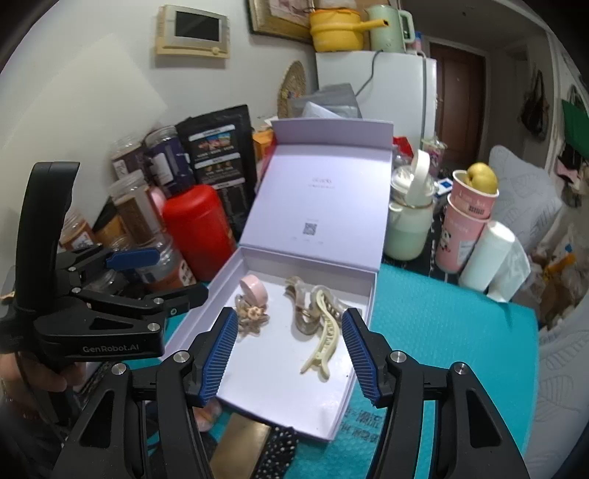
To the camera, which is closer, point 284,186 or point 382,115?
point 284,186

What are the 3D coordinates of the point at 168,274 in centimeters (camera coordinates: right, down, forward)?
(-18.7, 3.5, 31.2)

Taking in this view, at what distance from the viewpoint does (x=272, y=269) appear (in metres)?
0.378

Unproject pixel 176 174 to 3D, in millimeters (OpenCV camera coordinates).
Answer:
(-190, -129, 330)

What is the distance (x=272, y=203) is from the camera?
0.378 m

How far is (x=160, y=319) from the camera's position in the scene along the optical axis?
111 millimetres

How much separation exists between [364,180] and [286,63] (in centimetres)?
74.8

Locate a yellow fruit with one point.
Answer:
(480, 179)

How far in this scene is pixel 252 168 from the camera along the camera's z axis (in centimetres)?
40.2

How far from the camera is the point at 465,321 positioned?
10.28 inches

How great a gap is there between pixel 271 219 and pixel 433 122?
82.7 centimetres

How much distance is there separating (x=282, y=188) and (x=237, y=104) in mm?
423

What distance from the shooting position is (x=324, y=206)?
348 mm

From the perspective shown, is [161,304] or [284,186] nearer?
[161,304]

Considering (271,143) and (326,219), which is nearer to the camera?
(326,219)

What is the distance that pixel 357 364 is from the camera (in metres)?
0.090

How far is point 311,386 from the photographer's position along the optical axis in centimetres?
24.3

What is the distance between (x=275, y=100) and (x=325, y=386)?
890mm

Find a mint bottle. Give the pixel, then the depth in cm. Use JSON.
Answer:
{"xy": [409, 224], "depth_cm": 32.9}
